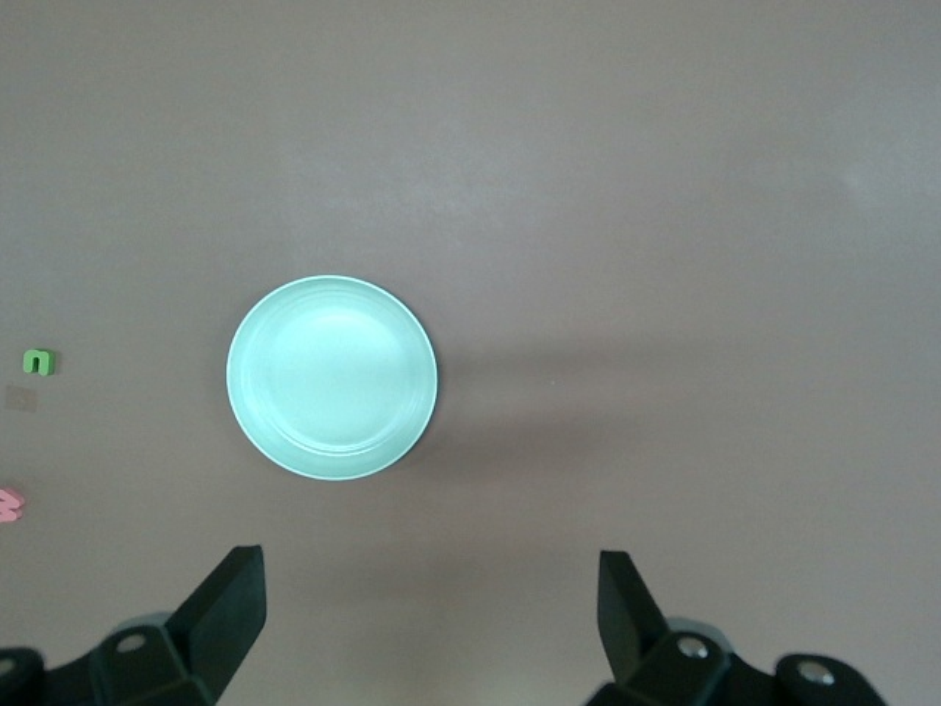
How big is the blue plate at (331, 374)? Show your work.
Real size ≈ 19.7 cm
Opposite edges: (227, 377), (435, 377)
Apparent size = 435 - 227 = 208 px
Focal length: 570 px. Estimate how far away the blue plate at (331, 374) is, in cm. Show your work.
Depth = focal length * real size / apparent size = 570 * 19.7 / 208 = 54.0 cm
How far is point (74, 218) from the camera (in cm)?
53.4
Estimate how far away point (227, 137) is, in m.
0.528
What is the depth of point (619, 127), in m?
0.537
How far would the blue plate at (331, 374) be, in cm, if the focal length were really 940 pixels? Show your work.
Depth = focal length * real size / apparent size = 940 * 19.7 / 208 = 89.0 cm
